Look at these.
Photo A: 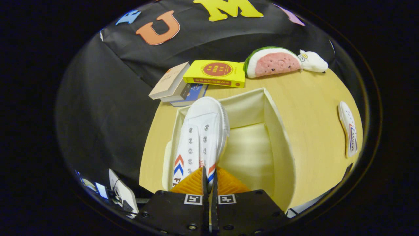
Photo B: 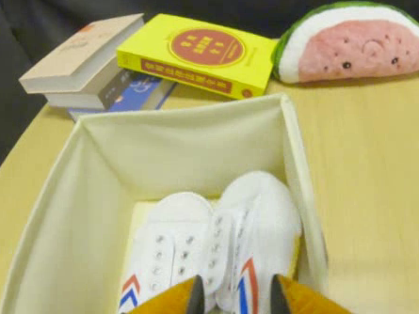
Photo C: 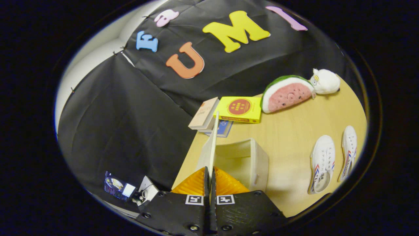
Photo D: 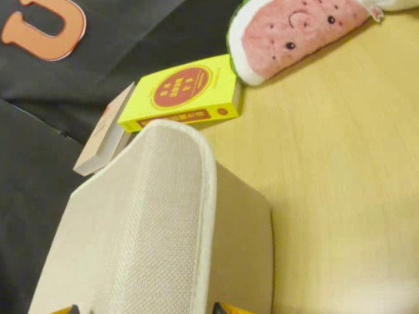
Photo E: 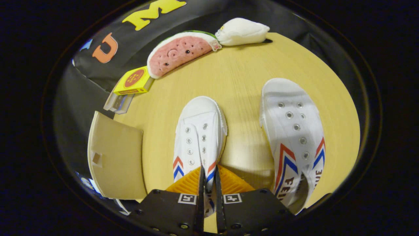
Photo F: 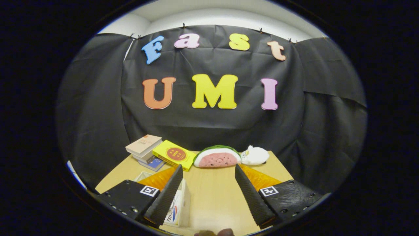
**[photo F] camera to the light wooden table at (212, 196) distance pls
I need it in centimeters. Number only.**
36.2

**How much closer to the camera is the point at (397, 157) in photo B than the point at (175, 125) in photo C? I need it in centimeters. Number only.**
71.4

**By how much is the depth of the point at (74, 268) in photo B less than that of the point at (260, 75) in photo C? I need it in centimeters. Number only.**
37.2

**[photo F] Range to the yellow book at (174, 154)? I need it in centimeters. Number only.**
58.6

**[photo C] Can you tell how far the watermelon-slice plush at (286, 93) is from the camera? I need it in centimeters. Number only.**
37.5

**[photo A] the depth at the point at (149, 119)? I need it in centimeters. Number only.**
83.0

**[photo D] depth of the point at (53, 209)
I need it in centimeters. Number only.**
90.0

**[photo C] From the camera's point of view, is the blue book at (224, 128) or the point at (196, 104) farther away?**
point at (196, 104)

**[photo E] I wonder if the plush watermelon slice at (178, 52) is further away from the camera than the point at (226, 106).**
yes

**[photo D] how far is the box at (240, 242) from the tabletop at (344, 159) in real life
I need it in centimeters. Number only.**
16.9

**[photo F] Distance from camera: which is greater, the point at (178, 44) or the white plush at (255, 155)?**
point at (178, 44)

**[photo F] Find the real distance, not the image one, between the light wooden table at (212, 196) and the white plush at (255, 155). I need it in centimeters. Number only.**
38.0

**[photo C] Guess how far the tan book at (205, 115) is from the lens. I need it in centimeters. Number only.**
65.8

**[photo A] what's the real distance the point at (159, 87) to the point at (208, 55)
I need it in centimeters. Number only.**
39.8

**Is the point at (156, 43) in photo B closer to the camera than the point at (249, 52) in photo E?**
no

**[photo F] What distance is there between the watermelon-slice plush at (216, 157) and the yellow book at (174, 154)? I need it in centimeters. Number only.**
26.0

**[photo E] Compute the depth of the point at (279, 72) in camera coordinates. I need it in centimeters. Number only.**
17.9

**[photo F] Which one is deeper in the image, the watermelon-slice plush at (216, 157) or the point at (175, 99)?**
point at (175, 99)

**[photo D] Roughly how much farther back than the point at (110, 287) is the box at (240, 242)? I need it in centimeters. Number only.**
9.3

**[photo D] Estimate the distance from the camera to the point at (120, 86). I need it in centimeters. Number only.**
83.4

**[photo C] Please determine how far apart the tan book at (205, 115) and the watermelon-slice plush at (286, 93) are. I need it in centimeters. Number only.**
48.5

